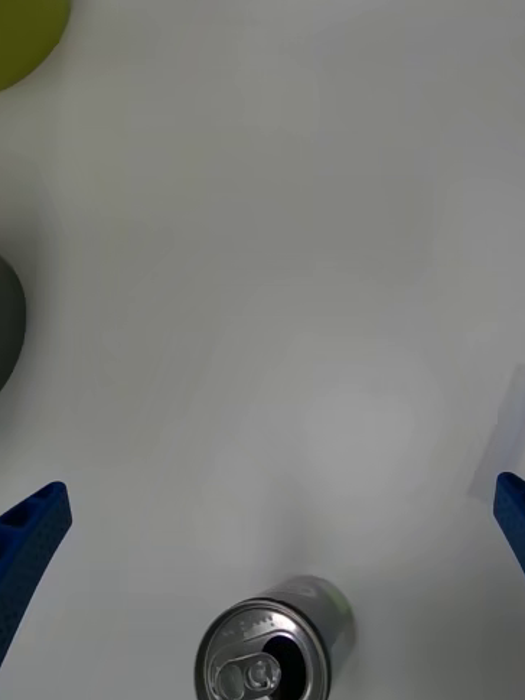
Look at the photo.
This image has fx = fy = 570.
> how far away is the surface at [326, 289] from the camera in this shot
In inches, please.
14.2 in
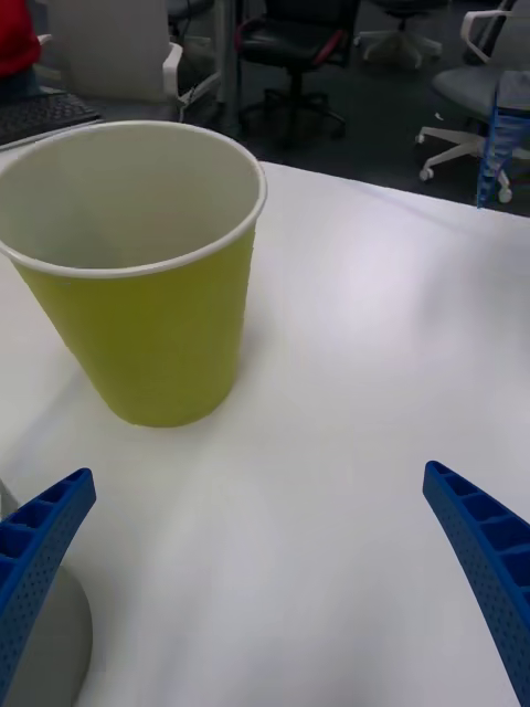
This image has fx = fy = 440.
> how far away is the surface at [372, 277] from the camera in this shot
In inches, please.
23.7 in
